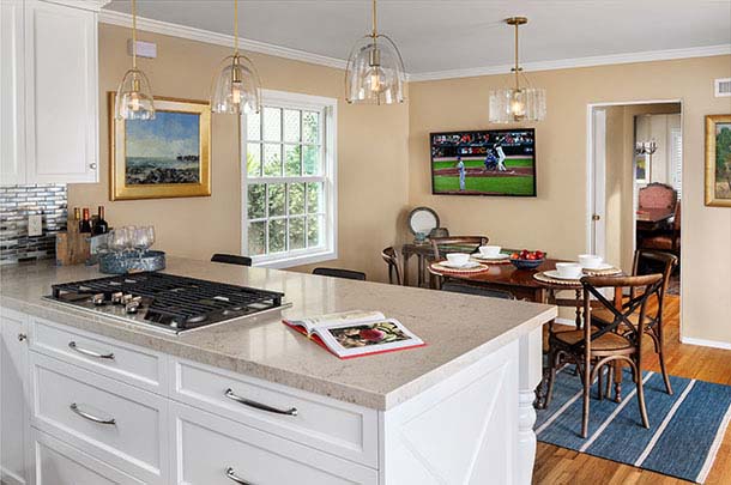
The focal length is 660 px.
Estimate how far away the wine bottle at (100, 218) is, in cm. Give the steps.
Endpoints: (98, 206), (102, 234)
Physical span ≈ 15.9 cm
Apparent span = √((102 - 98)² + (234 - 206)²) = 28 px
Depth = focal length × physical span / apparent span = 660 × 15.9 / 28 = 374.8 cm
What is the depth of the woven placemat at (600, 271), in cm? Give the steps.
Endpoints: (583, 272), (621, 270)
Physical span ≈ 23.8 cm
Apparent span = √((621 - 583)² + (272 - 270)²) = 38 px
Depth = focal length × physical span / apparent span = 660 × 23.8 / 38 = 413.4 cm
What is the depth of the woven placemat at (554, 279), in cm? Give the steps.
Endpoints: (533, 275), (581, 283)
Physical span ≈ 28.6 cm
Apparent span = √((581 - 533)² + (283 - 275)²) = 49 px
Depth = focal length × physical span / apparent span = 660 × 28.6 / 49 = 385.2 cm
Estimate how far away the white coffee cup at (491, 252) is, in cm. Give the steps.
Endpoints: (479, 250), (501, 250)
Physical span ≈ 16.0 cm
Apparent span = 501 - 479 = 22 px
Depth = focal length × physical span / apparent span = 660 × 16.0 / 22 = 480.0 cm
